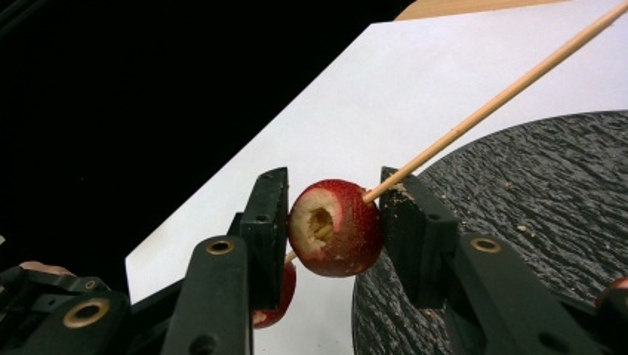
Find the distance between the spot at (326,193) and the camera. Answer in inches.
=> about 3.5 in
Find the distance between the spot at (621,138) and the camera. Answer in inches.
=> about 6.5 in
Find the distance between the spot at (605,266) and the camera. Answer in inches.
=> about 5.6 in
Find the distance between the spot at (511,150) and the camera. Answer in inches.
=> about 7.7 in
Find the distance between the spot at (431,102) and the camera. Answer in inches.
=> about 11.9 in
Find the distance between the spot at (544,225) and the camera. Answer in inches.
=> about 6.5 in
